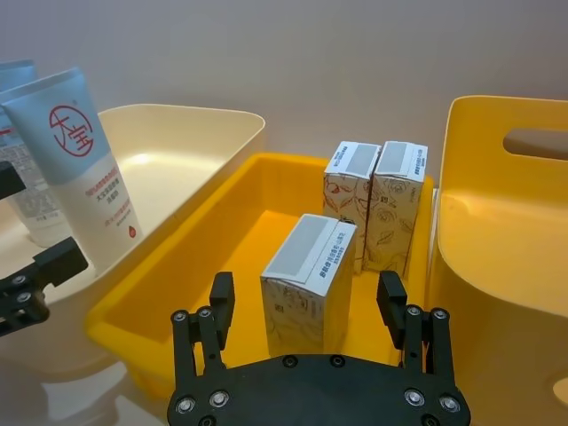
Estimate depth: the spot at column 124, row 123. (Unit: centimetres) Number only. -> 51.3
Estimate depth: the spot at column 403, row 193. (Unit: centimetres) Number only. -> 25.3
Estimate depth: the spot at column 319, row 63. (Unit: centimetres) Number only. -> 40.8
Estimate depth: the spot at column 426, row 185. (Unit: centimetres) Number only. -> 28.3
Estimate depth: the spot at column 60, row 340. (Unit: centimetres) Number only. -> 21.9
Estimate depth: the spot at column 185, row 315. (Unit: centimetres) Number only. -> 15.0
